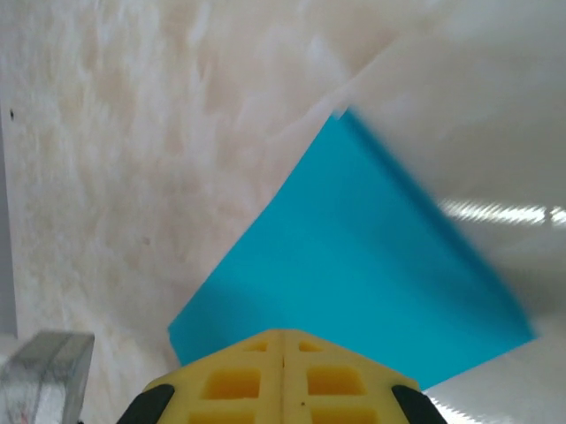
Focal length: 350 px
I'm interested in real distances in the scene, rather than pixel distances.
> Between the spot at pixel (x=153, y=223) and the spot at pixel (x=462, y=99), what's the distance? Answer in a sentence.
The spot at pixel (x=153, y=223) and the spot at pixel (x=462, y=99) sit about 19.6 centimetres from each other.
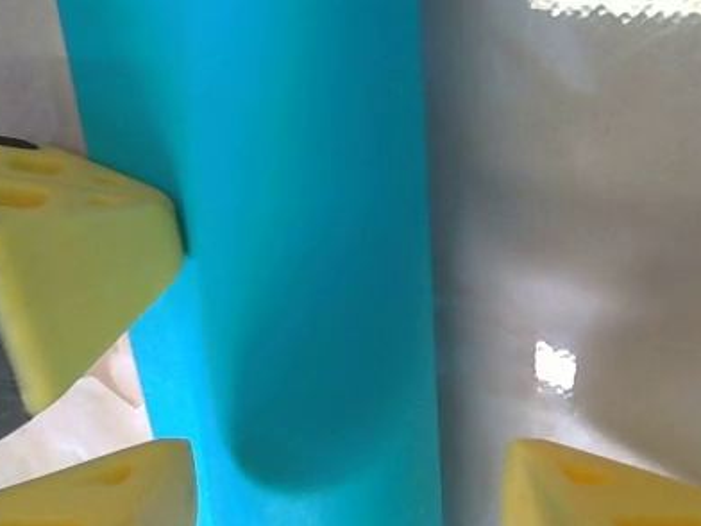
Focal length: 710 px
> Between the spot at pixel (x=617, y=247) and the spot at pixel (x=245, y=390), what's the distance? Answer in a sentence.
The spot at pixel (x=617, y=247) and the spot at pixel (x=245, y=390) sit about 5.2 centimetres from each other.
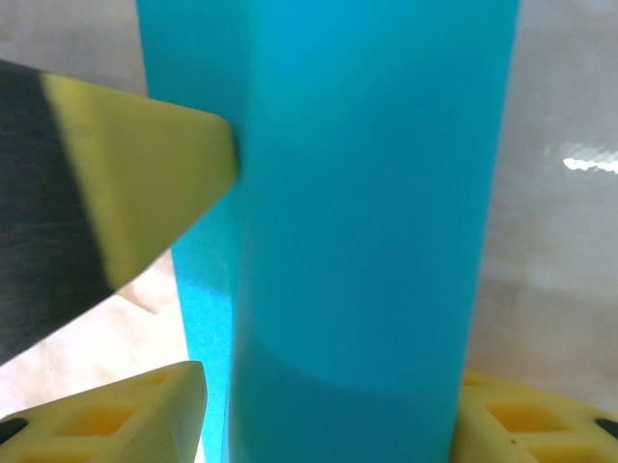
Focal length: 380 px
> Between the spot at pixel (x=274, y=321) and the spot at pixel (x=347, y=221), what's the distance? Answer in a sentence.
The spot at pixel (x=274, y=321) and the spot at pixel (x=347, y=221) sit about 2.4 centimetres from each other.
